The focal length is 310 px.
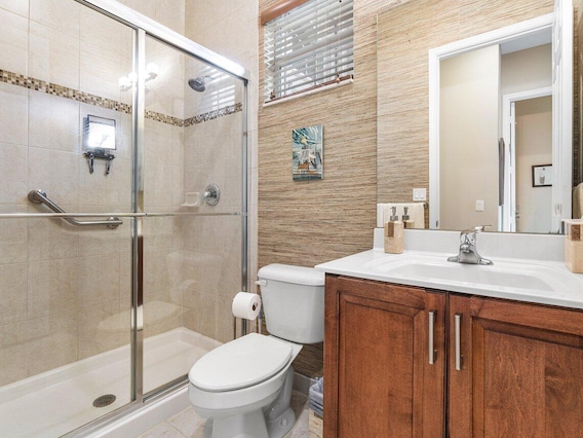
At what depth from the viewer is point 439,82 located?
1.43 meters

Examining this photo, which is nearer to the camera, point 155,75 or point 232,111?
point 155,75

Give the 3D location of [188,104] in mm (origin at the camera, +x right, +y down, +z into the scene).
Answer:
(-681, -753, 2009)

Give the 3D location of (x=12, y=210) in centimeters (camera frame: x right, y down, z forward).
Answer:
(-145, -5, 154)

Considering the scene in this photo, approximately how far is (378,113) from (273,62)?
86 centimetres

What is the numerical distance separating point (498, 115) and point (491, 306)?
2.91ft

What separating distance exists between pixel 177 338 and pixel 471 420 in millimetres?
1737

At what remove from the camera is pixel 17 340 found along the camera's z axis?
1612 millimetres

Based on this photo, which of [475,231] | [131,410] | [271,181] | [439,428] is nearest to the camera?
[439,428]

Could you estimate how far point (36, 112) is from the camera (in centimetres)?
158

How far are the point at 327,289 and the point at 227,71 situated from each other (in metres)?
1.63

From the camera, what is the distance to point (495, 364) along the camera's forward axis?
31.9 inches

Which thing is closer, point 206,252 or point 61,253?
point 61,253

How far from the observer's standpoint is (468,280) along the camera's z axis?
1.06 meters

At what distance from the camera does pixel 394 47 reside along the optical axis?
1516mm

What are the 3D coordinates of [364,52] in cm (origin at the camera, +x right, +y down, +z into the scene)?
(38, -86, 162)

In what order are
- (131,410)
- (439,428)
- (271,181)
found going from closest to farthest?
(439,428)
(131,410)
(271,181)

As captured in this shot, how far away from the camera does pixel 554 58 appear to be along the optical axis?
1.21 m

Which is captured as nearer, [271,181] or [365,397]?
[365,397]

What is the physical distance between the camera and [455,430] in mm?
861

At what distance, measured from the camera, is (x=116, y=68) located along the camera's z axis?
173cm

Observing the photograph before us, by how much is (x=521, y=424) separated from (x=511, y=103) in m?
1.14

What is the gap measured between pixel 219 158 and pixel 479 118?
58.9 inches
